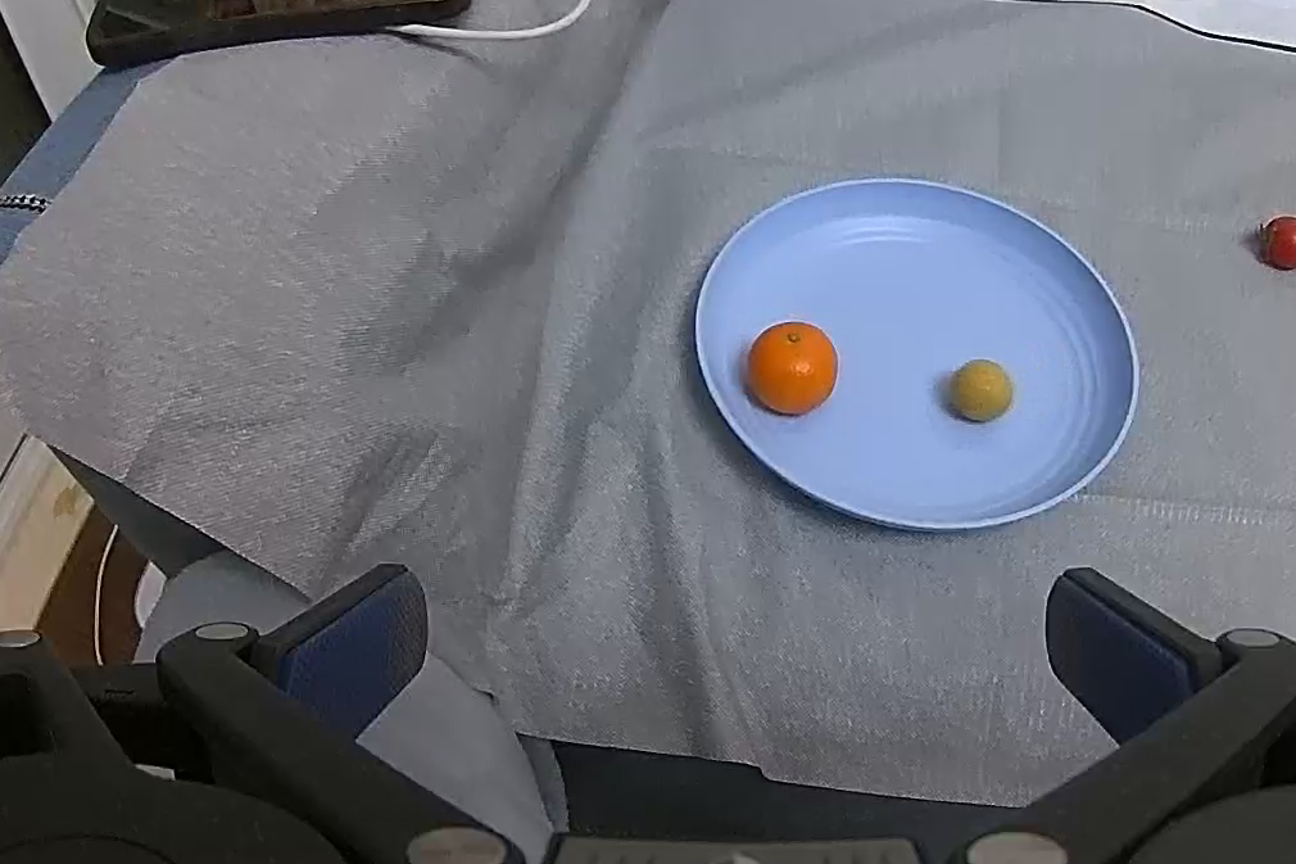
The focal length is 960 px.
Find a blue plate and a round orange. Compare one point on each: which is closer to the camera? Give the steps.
Blue plate: at (923, 277), depth ≈ 45.4 cm
Round orange: at (787, 358), depth ≈ 39.1 cm
Depths: 39.1 < 45.4
Closer to the camera: round orange
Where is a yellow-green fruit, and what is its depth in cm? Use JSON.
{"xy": [979, 393], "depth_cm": 39.7}
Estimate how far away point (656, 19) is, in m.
0.573
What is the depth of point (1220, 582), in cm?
35.9
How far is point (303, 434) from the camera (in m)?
0.258
